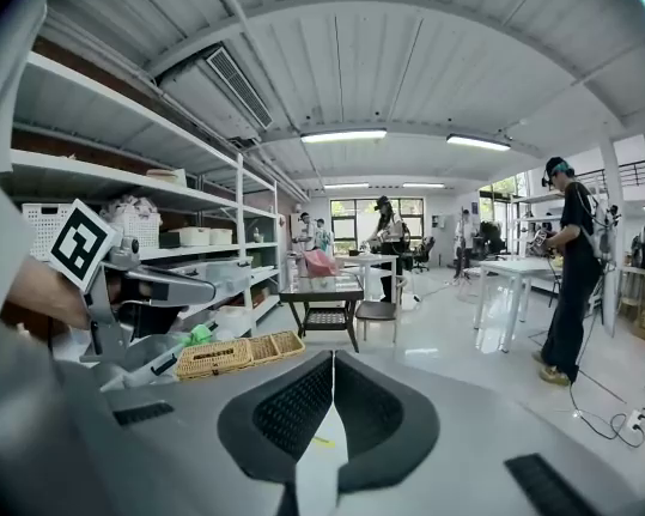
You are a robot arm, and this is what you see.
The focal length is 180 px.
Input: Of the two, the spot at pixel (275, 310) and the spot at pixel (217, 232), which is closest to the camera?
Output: The spot at pixel (217, 232)
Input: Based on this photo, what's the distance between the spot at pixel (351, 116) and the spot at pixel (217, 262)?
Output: 2.72 m
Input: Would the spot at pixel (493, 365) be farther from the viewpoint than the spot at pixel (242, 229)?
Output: No
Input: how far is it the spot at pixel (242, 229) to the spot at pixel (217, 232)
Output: 0.40 m
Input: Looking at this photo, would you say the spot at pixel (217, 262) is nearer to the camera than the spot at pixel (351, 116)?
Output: Yes
